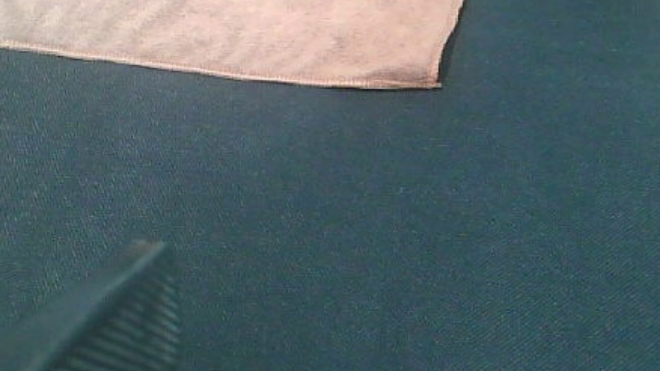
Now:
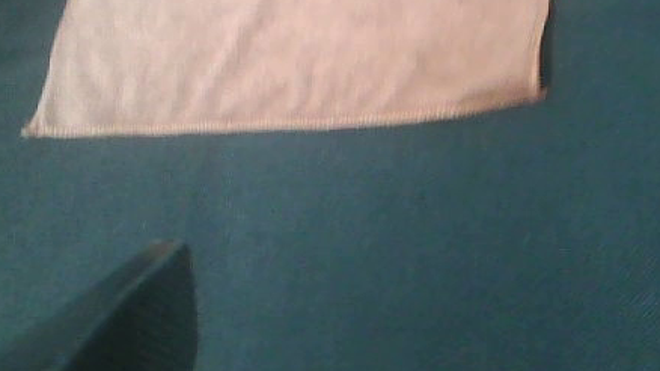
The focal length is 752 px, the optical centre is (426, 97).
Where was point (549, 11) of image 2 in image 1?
[454, 28]
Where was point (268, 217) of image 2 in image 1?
[166, 140]
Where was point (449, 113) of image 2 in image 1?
[355, 85]
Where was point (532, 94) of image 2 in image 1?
[430, 83]
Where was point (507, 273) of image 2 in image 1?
[380, 214]
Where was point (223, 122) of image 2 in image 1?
[141, 59]
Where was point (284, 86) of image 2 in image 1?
[208, 41]
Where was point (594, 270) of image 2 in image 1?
[456, 221]
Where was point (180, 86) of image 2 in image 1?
[106, 23]
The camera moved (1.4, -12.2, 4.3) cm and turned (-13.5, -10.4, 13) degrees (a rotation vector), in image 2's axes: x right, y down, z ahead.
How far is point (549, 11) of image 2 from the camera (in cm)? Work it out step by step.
Match in image 1: (454, 28)
Lens distortion: small
Without the rotation = (454, 28) rotated by (13.5, 10.4, -13) degrees = (559, -182)
Disparity in y = -182 - 11 = -193 px
Pixels from centre = -182 - 97 = -279 px
Depth = (focal length * move down - pixels from centre * move ahead) / disparity = (752 * (-12.2) - (-279) * 4.3) / (-193) = (-9174.4 - (-1199.7)) / (-193) = -7974.7 / (-193) = 41.3 cm
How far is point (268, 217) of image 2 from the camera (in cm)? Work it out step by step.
Match in image 1: (166, 140)
Lens distortion: small
Without the rotation = (166, 140) rotated by (13.5, 10.4, -13) degrees = (305, 5)
Disparity in y = 5 - 217 = -212 px
Pixels from centre = 5 - 97 = -92 px
Depth = (focal length * move down - pixels from centre * move ahead) / disparity = (752 * (-12.2) - (-92) * 4.3) / (-212) = (-9174.4 - (-395.6)) / (-212) = -8778.8 / (-212) = 41.4 cm
